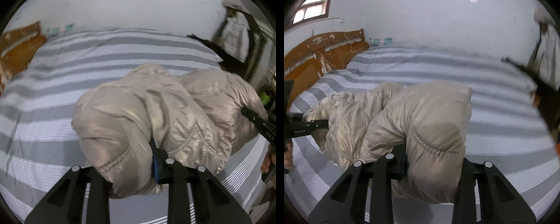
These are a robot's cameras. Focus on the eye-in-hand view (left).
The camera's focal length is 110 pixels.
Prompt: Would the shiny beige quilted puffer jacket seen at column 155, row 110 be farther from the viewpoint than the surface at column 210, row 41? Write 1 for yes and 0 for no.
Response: 0

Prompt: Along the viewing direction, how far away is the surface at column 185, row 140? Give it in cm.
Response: 12.1

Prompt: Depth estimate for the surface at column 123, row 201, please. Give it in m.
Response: 0.170

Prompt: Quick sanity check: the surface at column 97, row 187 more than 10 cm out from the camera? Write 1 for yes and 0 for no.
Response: 0

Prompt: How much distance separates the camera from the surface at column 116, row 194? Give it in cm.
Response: 6.5

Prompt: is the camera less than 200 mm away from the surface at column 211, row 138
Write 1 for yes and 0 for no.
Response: 1

